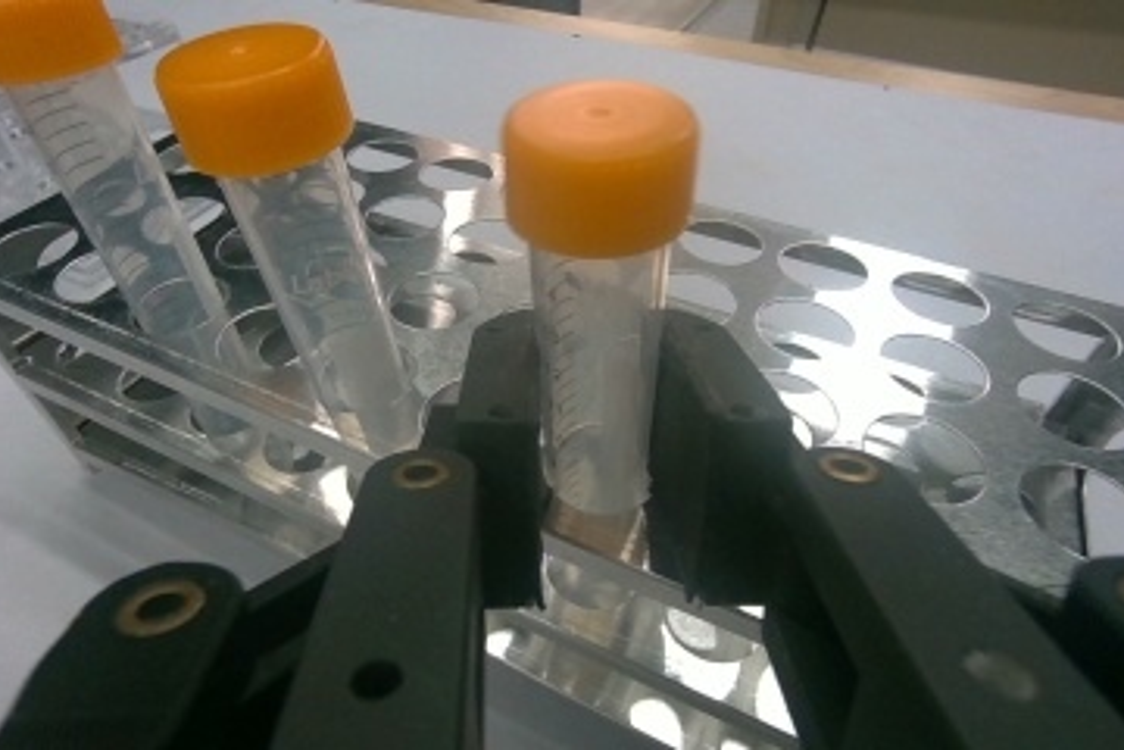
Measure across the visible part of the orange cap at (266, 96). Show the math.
Real size ≈ 1.9 cm
Edges: (177, 126), (337, 73)
Apparent size = √((337 − 177)² + (126 − 73)²) = 169 px
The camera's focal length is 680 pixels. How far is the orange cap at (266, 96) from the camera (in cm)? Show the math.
Distance from the camera = focal length × real size ÷ apparent size = 680 × 1.9 ÷ 169 = 7.6 cm
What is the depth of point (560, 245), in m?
0.063
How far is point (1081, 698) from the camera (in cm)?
4.7
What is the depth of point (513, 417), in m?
0.079
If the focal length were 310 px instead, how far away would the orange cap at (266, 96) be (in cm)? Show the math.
Distance from the camera = focal length × real size ÷ apparent size = 310 × 1.9 ÷ 169 = 3.5 cm
